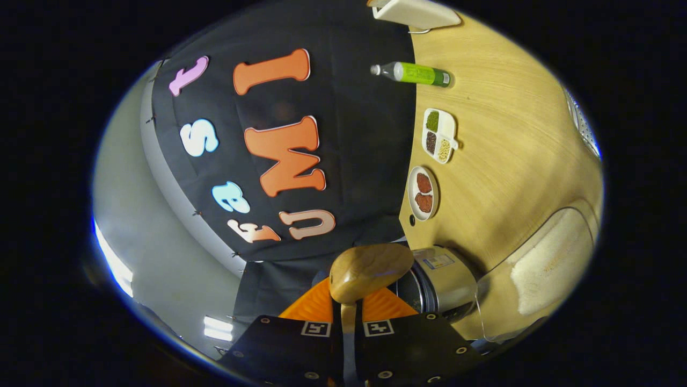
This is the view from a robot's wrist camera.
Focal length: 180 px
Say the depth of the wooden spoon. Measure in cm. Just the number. 7.8
